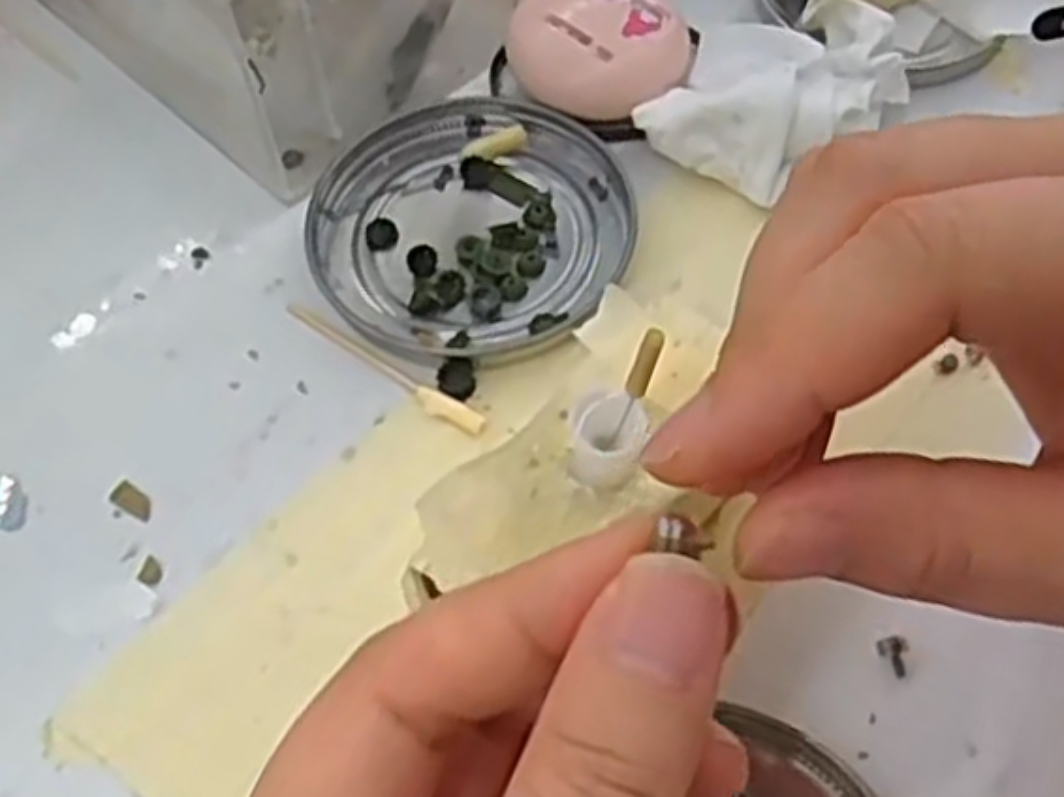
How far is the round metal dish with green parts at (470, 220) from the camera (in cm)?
31.4
